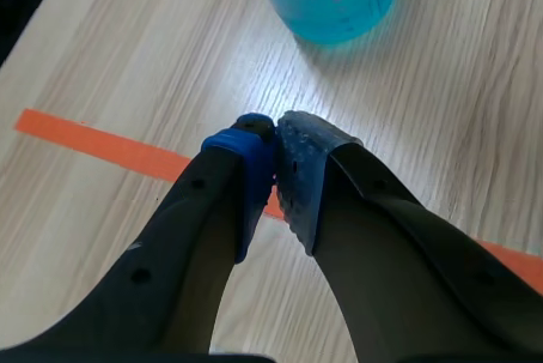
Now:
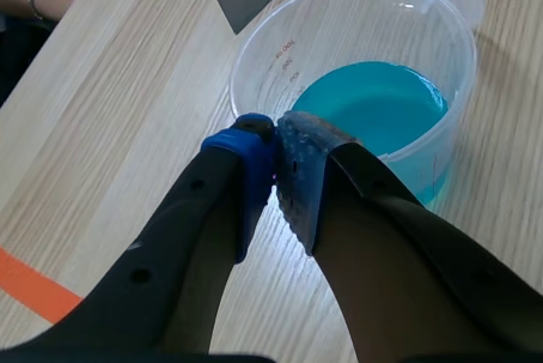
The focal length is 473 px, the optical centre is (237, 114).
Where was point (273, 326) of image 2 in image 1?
hidden
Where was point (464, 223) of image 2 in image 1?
[406, 35]
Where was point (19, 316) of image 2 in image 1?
[66, 155]
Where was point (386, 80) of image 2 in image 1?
out of view
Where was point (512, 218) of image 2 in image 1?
[441, 26]
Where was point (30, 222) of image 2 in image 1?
[68, 91]
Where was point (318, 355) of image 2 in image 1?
hidden
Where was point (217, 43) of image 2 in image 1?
out of view
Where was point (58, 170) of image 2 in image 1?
[87, 51]
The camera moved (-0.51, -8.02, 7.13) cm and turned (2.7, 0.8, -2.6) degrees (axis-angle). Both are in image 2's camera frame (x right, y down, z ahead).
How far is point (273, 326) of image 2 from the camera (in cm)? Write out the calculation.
Same point in image 1: hidden, so can't triangulate
Estimated depth ≈ 22.6 cm
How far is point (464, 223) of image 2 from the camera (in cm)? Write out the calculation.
Same point in image 1: (406, 35)
Lens distortion: small
With the camera's turn undone = (406, 35) rotated by (-2.7, -0.8, 2.6) degrees = (400, 66)
Parallax in y = 66 − 223 = -157 px
Pixels from centre = 66 − 114 = -48 px
Depth = (focal length × move down − pixels from centre × move ahead) ÷ parallax = (473 × (-8.02) − (-48) × 7.13) ÷ (-157) = (-3793.46 − (-342.24)) ÷ (-157) = -3451.22 ÷ (-157) = 22.0 cm
